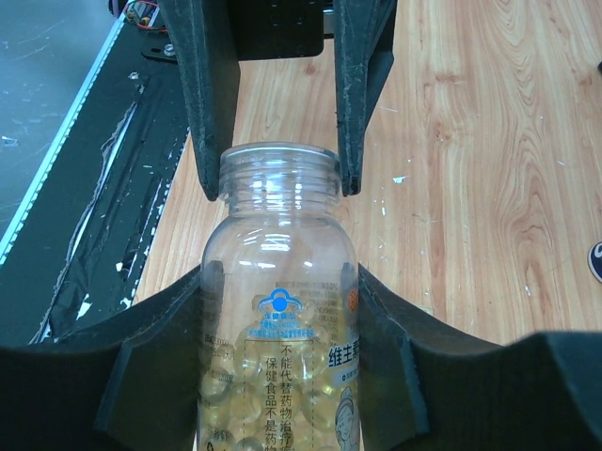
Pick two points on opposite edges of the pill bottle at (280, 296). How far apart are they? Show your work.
True span ≈ 4.5 cm
Edges: (203, 296), (357, 296)
Apparent span = 357 - 203 = 154 px
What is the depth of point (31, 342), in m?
0.287
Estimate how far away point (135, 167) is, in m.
0.362
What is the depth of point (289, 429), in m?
0.090
